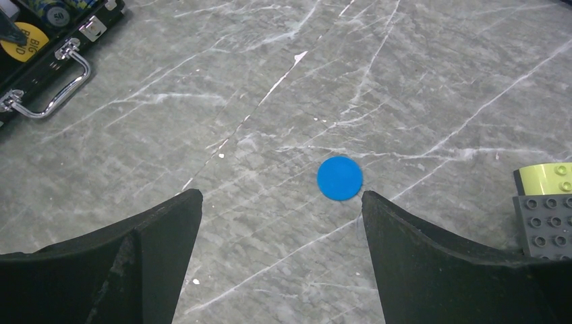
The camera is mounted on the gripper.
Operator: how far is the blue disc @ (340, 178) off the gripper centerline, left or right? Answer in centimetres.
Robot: right by 6.0cm
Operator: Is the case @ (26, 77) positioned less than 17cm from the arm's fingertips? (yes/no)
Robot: no
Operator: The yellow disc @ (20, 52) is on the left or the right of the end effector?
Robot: left
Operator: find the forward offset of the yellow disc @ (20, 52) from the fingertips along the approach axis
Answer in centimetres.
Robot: 26.5cm
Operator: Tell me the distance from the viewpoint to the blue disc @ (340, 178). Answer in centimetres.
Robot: 32.7cm
